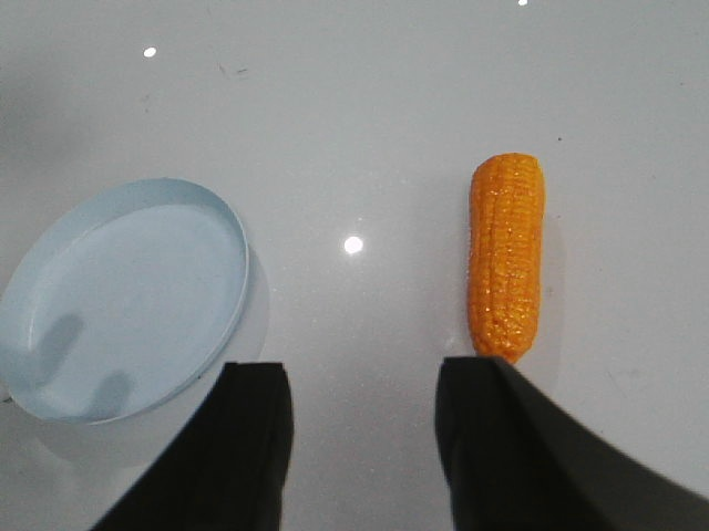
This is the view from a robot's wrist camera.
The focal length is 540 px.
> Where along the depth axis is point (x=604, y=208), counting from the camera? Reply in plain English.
The distance from the camera to point (x=604, y=208) is 34.7cm.
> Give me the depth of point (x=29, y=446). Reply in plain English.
Relative to the camera, point (x=29, y=446) sits at a depth of 34.9cm.
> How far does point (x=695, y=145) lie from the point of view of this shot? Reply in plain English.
Along the camera's viewing axis, point (x=695, y=145) is 35.6cm out.
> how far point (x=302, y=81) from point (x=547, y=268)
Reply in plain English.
The 3D distance between point (x=302, y=81) and point (x=547, y=268) comes to 26.0cm.
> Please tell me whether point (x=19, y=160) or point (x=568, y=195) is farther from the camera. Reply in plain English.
In terms of distance to the camera, between point (x=19, y=160) and point (x=568, y=195) the larger belongs to point (x=19, y=160).
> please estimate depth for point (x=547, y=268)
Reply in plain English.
Point (x=547, y=268) lies at roughly 33.6cm from the camera.
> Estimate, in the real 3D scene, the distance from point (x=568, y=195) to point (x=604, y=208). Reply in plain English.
The real-world distance between point (x=568, y=195) and point (x=604, y=208) is approximately 2.3cm.
